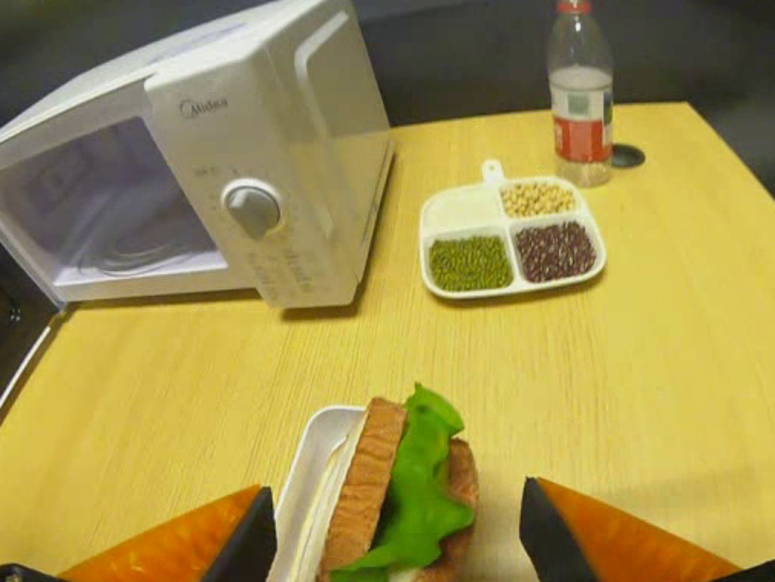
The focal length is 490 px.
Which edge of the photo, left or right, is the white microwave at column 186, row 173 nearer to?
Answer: left
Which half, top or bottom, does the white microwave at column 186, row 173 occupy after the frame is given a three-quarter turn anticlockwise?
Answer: top
